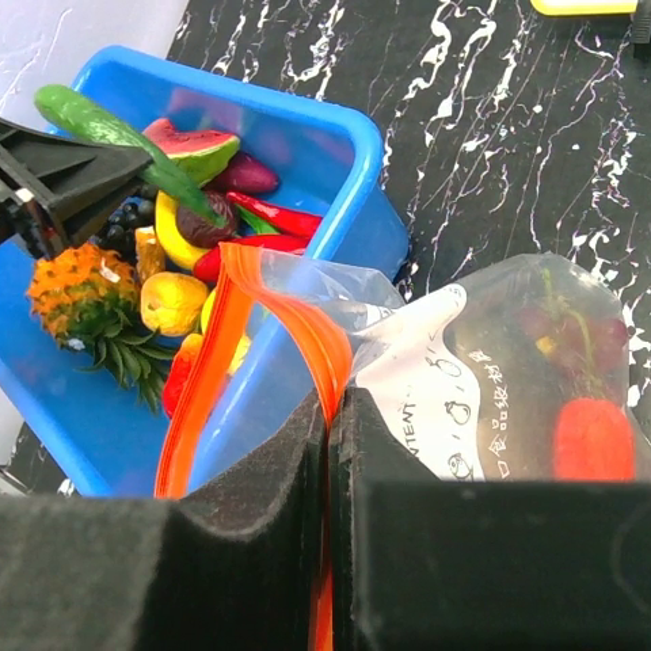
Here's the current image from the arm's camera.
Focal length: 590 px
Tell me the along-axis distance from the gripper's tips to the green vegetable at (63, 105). around 31.5 cm
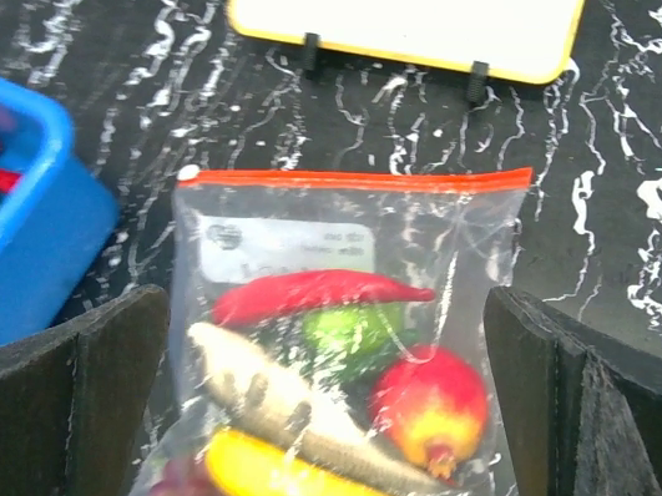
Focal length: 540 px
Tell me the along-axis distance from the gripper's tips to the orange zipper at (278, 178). around 21.2 cm
